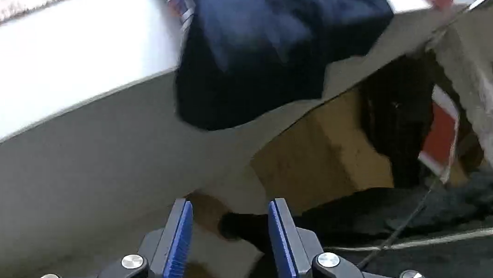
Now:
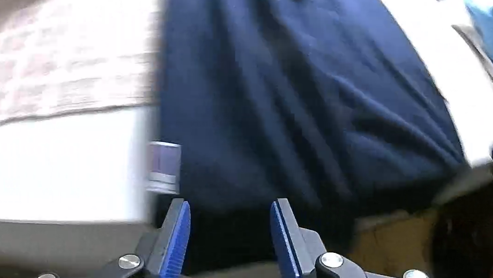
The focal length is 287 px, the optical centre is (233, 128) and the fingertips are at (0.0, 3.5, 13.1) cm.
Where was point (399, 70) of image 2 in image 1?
out of view
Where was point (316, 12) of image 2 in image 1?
out of view
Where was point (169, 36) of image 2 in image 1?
out of view
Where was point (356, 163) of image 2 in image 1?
[324, 3]
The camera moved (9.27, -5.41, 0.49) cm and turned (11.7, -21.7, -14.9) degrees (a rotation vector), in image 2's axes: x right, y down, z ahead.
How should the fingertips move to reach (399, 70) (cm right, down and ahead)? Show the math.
In image 1: out of view, so can't triangulate
Depth by eye: about 22.5 cm
Right of the camera: about 15.0 cm
Down from the camera: about -5.2 cm
From the fingertips = (right, down, depth) - fingertips = (15.0, -5.2, 22.5) - (0.0, 3.5, 13.1) = (15.0, -8.7, 9.4) cm
Between the fingers? no
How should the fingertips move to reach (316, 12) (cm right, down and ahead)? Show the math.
In image 1: out of view, so can't triangulate
Depth by eye: about 24.5 cm
Right of the camera: about 7.8 cm
Down from the camera: about -10.8 cm
From the fingertips = (right, down, depth) - fingertips = (7.8, -10.8, 24.5) - (0.0, 3.5, 13.1) = (7.8, -14.3, 11.4) cm
Between the fingers? no
